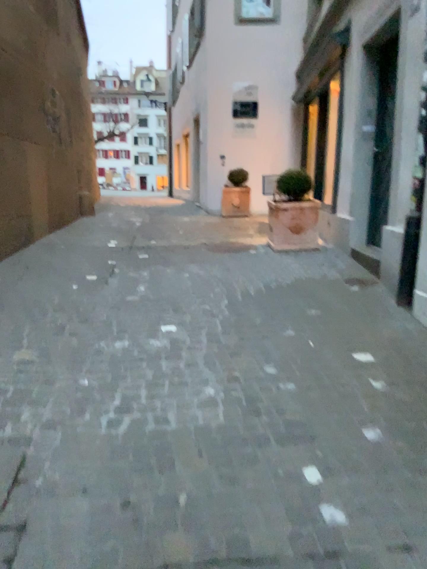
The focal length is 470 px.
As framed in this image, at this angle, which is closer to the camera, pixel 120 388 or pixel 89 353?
pixel 120 388

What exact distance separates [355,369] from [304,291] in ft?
4.20

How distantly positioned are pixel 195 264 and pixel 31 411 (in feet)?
8.59

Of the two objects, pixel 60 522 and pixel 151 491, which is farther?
pixel 151 491

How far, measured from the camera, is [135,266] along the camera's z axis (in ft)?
15.0

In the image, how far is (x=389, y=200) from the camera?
3881 millimetres

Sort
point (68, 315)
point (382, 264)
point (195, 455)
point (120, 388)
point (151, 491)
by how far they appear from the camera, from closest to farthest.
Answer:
1. point (151, 491)
2. point (195, 455)
3. point (120, 388)
4. point (68, 315)
5. point (382, 264)

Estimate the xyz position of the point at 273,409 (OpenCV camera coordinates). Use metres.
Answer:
(0.28, 0.61, 2.19)

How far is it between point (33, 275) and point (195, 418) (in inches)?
107

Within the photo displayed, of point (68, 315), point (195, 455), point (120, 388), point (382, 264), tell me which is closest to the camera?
point (195, 455)

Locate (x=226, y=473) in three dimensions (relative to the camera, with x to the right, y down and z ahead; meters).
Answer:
(0.05, 0.73, 1.76)

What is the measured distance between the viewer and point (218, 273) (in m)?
4.31

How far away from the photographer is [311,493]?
5.40 feet

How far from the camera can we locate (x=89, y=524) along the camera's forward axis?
60.0 inches

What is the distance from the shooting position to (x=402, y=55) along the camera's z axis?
138 inches

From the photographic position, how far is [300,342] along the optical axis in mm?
2906

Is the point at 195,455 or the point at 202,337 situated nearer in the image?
the point at 195,455

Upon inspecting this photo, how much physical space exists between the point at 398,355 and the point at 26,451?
204 centimetres

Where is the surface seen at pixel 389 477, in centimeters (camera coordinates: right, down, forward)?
(65, 74, 174)

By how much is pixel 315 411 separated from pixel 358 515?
2.10 feet

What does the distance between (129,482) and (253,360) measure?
1146mm

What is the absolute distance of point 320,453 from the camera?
187 centimetres

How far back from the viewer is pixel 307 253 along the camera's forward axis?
4914 mm
